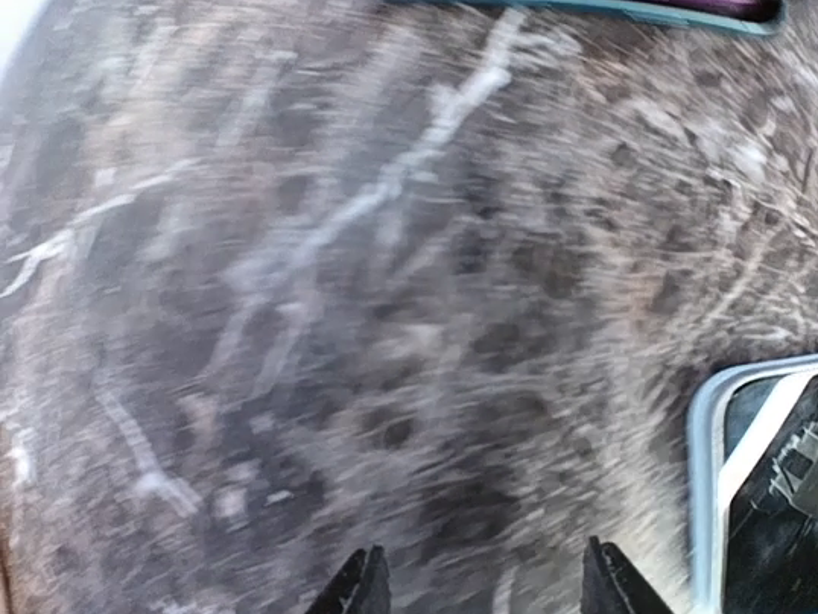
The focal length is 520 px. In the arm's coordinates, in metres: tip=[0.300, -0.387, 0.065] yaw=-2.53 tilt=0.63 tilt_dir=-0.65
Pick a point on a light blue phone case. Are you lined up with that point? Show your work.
Light blue phone case: pixel (657, 14)
Spot straight below the gripper: (522, 514)
Gap right in the picture ≈ 0.051 m
Gap up in the picture ≈ 0.148 m
Picture right, in the arm's axes = (cos(yaw), sin(yaw)) = (cos(-2.53), sin(-2.53)) = (-0.819, -0.574)
Picture up, in the arm's axes = (-sin(yaw), cos(yaw)) = (0.574, -0.819)
Move = gap right × picture right + gap up × picture up = 0.051 × (-0.819, -0.574) + 0.148 × (0.574, -0.819) = (0.043, -0.150) m
Goal = tip + move = (0.300, -0.387) + (0.043, -0.150) = (0.343, -0.537) m
Length of the move = √(0.043² + (-0.150)²) = 0.156 m
Lined up (within 0.02 m)? 0.156 ≥ 0.02, so no
